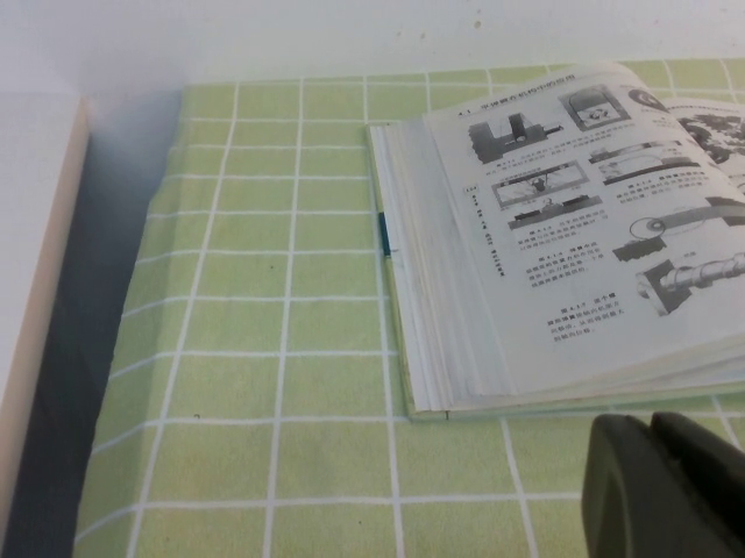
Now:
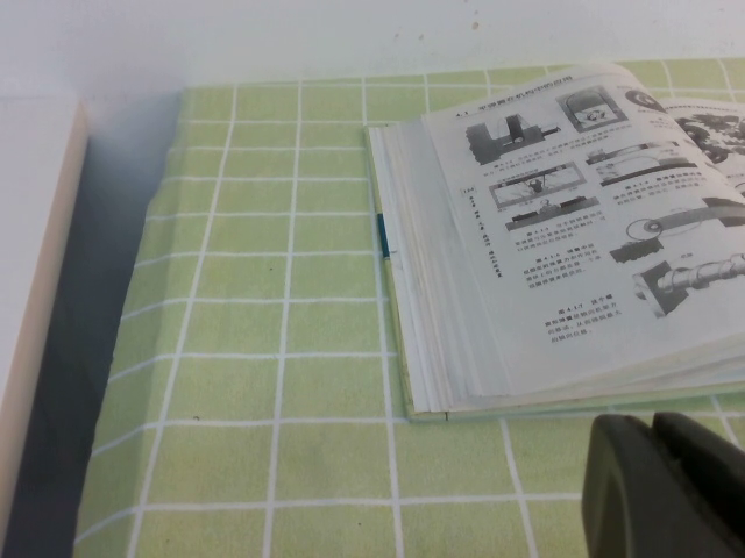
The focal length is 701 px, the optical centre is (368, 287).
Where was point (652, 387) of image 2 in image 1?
[654, 387]
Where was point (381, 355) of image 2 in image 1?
[381, 353]
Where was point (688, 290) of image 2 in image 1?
[691, 288]
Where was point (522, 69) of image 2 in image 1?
[524, 68]
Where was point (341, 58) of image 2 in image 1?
[343, 56]
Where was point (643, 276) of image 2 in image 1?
[646, 274]
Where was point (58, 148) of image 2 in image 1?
[60, 145]
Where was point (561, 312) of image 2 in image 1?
[564, 310]
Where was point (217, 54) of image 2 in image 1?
[218, 51]
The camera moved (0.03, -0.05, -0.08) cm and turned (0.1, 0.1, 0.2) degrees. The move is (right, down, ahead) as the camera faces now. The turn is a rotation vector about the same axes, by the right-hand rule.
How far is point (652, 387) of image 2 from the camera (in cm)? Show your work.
In image 1: (654, 387)
Lens distortion: small
Corrected for the turn = (654, 387) rotated by (-0.1, -0.1, -0.2) degrees = (653, 387)
Parallax in x = 653 - 652 = 1 px, too small to triangulate
Depth ≈ 32.7 cm
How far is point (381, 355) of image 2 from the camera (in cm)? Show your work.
In image 1: (381, 353)
Lens distortion: small
Corrected for the turn = (381, 353) rotated by (-0.1, -0.1, -0.2) degrees = (380, 354)
Parallax in x = 380 - 381 = -1 px, too small to triangulate
Depth ≈ 35.9 cm
